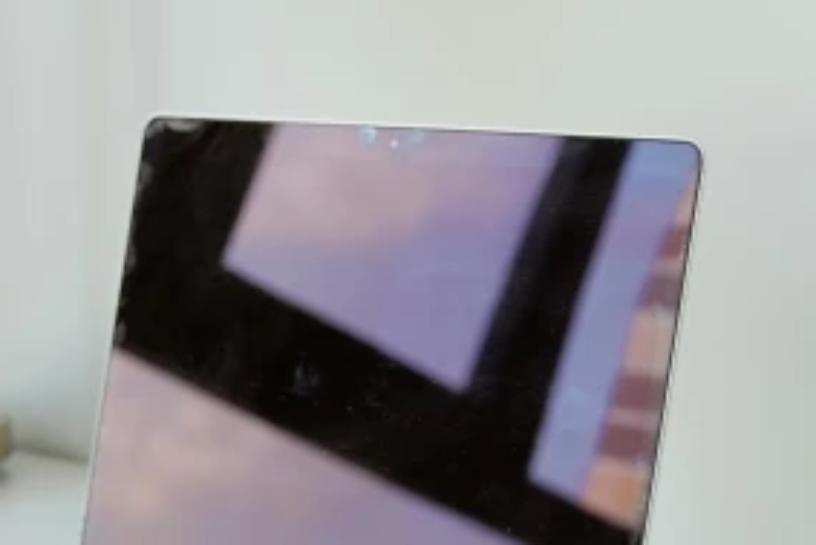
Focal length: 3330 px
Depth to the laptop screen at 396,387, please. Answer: 122 cm.
